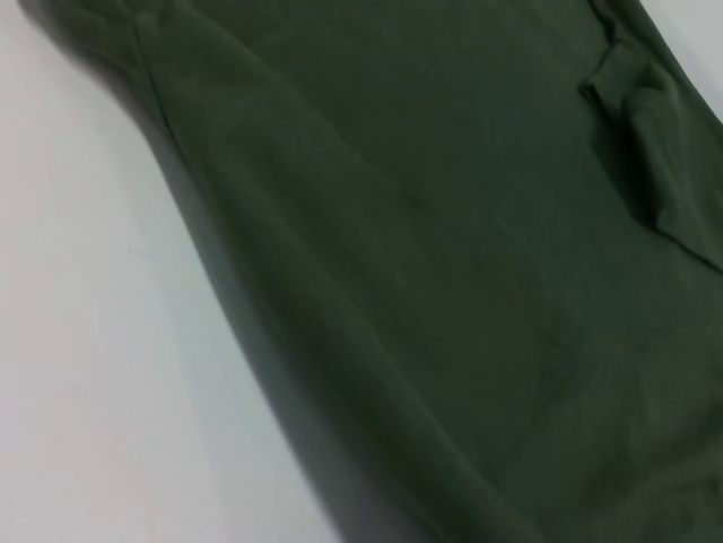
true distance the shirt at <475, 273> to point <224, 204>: 10.2 centimetres
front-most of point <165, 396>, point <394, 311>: Point <165, 396>
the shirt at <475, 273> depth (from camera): 26.8 centimetres
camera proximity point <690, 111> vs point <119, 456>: Point <119, 456>
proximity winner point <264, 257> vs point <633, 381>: Point <264, 257>
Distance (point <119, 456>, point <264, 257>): 7.4 centimetres
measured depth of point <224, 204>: 22.3 centimetres
